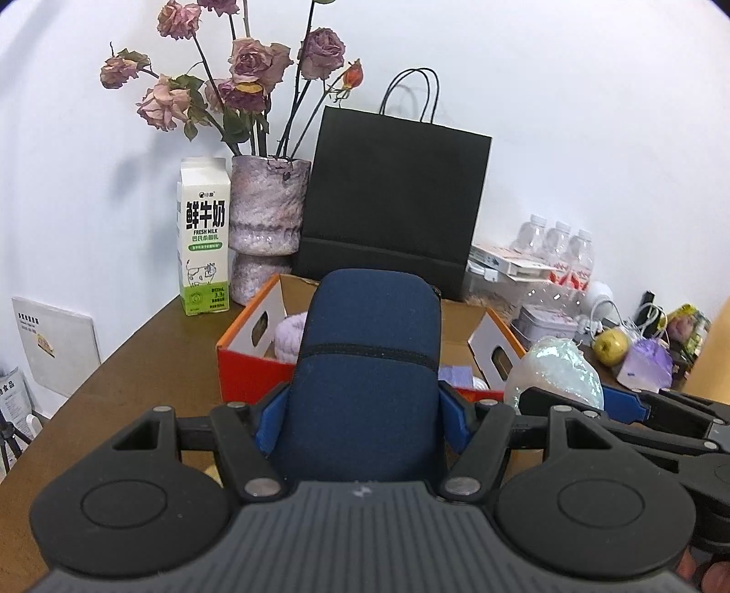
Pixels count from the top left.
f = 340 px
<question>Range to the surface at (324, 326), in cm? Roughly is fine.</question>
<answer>15 centimeters</answer>
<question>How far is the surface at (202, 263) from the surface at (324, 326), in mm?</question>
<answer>379 millimeters</answer>
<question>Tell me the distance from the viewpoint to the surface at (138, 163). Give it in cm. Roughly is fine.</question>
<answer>54 centimeters</answer>
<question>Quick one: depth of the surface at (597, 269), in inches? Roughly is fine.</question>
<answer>25 inches</answer>
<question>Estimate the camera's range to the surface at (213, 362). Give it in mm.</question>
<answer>381 millimeters</answer>
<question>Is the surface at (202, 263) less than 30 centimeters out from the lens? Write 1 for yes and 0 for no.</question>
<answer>0</answer>
